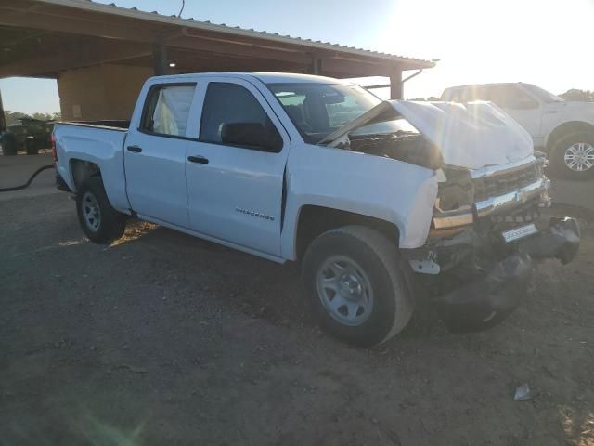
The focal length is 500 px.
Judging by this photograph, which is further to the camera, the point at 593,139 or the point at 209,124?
the point at 593,139

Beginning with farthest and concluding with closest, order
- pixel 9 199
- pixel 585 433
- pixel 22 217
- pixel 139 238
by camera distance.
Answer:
pixel 9 199
pixel 22 217
pixel 139 238
pixel 585 433

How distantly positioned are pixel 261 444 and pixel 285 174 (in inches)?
74.9

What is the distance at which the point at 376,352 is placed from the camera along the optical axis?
3.43 metres

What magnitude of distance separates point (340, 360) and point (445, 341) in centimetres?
79

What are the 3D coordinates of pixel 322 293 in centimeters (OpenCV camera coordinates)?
(18, 51, 362)

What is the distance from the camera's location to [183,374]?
10.5 feet

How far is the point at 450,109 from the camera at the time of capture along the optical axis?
3.86m

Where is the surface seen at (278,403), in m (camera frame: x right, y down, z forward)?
(-0.10, 1.04, 2.89)

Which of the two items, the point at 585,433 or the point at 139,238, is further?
the point at 139,238

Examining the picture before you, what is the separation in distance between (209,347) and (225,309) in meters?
0.64

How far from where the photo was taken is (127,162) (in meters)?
5.31

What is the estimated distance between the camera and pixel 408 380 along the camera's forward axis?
310cm

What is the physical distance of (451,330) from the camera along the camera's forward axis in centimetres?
320

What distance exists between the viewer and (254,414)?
9.16 ft

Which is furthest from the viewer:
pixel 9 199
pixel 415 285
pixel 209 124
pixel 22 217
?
pixel 9 199

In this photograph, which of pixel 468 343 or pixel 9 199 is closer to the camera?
pixel 468 343

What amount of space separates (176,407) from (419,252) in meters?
1.69

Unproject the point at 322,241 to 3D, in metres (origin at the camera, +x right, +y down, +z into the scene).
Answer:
(0.18, 0.13, 3.51)

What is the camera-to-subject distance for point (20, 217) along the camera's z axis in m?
7.91

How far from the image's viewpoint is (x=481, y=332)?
3551mm

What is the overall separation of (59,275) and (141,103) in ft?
6.46

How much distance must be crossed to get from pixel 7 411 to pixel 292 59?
49.1 feet
